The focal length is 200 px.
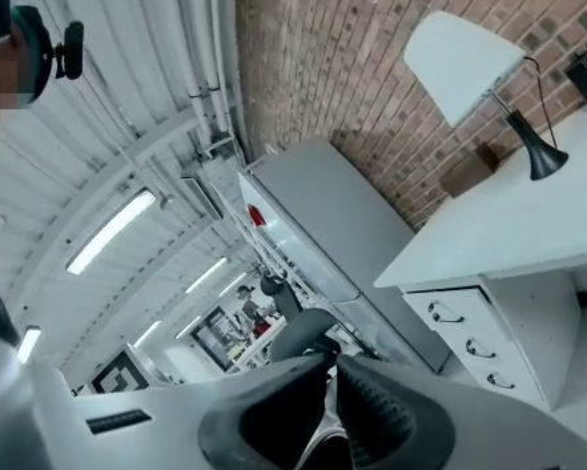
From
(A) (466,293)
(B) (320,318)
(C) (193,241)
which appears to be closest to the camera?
(A) (466,293)

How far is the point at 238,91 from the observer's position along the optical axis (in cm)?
172.2

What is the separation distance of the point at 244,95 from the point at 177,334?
4630mm

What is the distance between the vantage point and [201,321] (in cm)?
405.0

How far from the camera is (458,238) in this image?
37.8 cm

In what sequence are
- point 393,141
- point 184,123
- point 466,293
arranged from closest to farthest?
point 466,293 → point 393,141 → point 184,123

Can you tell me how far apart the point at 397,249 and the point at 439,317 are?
57.0 centimetres

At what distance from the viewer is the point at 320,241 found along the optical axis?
940 millimetres

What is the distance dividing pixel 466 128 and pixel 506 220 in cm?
52.5

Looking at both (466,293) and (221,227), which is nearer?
(466,293)

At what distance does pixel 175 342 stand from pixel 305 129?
493.2cm

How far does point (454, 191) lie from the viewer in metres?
0.624

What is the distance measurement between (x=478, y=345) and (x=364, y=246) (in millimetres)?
655

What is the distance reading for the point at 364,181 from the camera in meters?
1.084

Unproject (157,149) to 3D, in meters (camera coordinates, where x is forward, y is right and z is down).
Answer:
(1.761, -1.316, -0.824)

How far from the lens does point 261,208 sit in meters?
1.103

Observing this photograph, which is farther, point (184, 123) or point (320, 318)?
point (184, 123)

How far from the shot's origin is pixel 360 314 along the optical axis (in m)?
0.938

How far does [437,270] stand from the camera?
357mm

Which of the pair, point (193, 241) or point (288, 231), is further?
point (193, 241)

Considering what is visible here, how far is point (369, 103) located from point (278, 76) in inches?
28.80

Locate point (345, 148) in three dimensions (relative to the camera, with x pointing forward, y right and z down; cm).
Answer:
(117.2, 30.4, -53.9)

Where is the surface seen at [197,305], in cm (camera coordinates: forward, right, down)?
(418.1, -215.2, 149.9)
